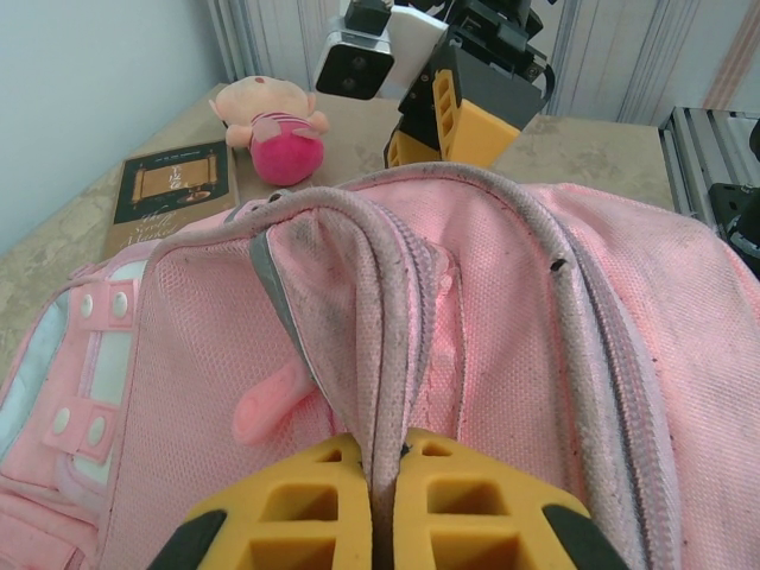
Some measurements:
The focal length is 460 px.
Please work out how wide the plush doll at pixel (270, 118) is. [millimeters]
Width-wise, the plush doll at pixel (270, 118) comes in at 109 mm.
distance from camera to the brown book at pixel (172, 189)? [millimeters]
From the viewpoint of this photo, the brown book at pixel (172, 189) is 554 mm away.
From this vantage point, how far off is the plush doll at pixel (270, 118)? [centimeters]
In this image, the depth of the plush doll at pixel (270, 118) is roughly 54.2 cm.
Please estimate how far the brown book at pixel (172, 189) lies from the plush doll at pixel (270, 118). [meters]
The distance of the brown book at pixel (172, 189) from the plush doll at pixel (270, 118) is about 0.145 m.
